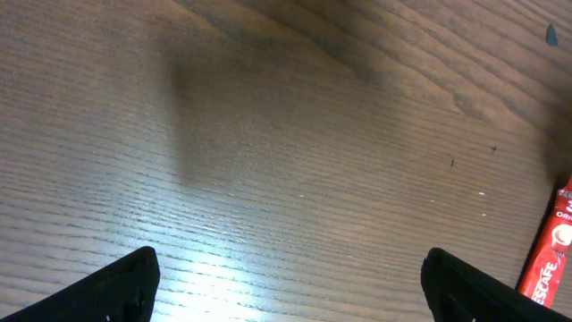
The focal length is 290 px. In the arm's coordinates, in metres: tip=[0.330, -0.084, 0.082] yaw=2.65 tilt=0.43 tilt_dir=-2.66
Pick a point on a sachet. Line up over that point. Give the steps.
Sachet: at (550, 259)
Spot straight below the gripper: (250, 198)
Gap right in the image ≈ 0.252 m
Gap up in the image ≈ -0.064 m
Image right, in the arm's axes = (cos(yaw), sin(yaw)) = (cos(2.65), sin(2.65)) = (-0.882, 0.472)
Image up, in the arm's axes = (-sin(yaw), cos(yaw)) = (-0.472, -0.882)
Move = gap right × image right + gap up × image up = 0.252 × (-0.882, 0.472) + (-0.064) × (-0.472, -0.882) = (-0.192, 0.175) m
Goal = tip + move = (0.330, -0.084) + (-0.192, 0.175) = (0.138, 0.091) m
Distance to move = √((-0.192)² + 0.175²) = 0.260 m
Already lined up (within 0.02 m)? 0.260 ≥ 0.02, so no
